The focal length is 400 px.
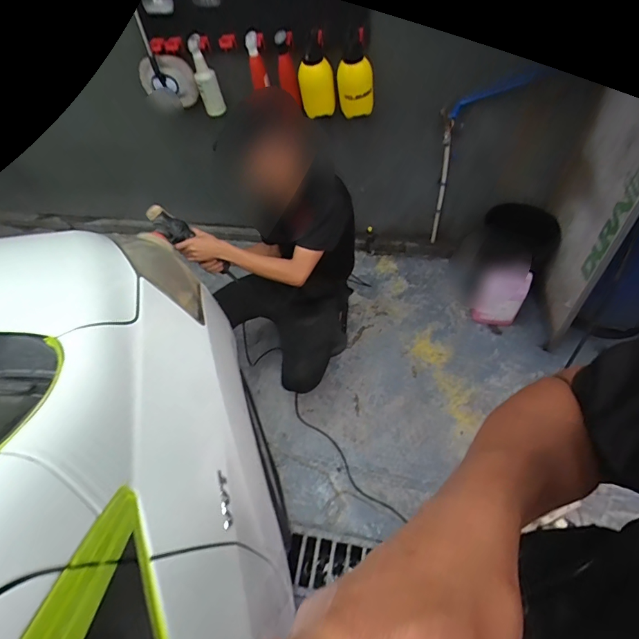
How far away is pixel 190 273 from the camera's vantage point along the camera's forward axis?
1112mm

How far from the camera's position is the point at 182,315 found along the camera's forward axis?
84.4cm

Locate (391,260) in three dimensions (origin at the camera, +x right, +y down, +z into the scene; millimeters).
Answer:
(394, -322, 2194)

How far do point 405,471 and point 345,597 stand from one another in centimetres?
149.5

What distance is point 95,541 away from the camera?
0.40m

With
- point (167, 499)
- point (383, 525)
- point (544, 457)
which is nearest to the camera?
point (544, 457)

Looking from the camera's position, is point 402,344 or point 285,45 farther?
point 402,344

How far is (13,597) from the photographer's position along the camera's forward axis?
30.7 centimetres

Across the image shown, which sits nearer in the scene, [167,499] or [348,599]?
[348,599]

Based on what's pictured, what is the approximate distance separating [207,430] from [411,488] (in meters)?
1.06

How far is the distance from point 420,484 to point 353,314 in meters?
0.83

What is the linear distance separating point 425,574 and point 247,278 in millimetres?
1344

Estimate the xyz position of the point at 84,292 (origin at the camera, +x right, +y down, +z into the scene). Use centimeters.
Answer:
(-44.5, -5.0, 76.0)

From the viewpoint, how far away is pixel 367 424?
165.7 centimetres

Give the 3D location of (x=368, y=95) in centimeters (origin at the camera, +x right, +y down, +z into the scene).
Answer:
(18.1, -82.2, 147.4)

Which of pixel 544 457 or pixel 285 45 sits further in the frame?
pixel 285 45

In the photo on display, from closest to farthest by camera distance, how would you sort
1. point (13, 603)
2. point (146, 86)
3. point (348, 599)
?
point (348, 599) → point (13, 603) → point (146, 86)

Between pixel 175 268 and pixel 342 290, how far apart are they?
0.81m

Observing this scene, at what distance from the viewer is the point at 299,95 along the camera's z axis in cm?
157.6

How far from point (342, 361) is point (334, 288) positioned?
382 millimetres

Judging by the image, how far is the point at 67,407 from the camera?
1.591ft

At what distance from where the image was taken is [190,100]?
5.740 feet

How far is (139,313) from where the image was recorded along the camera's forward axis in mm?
745
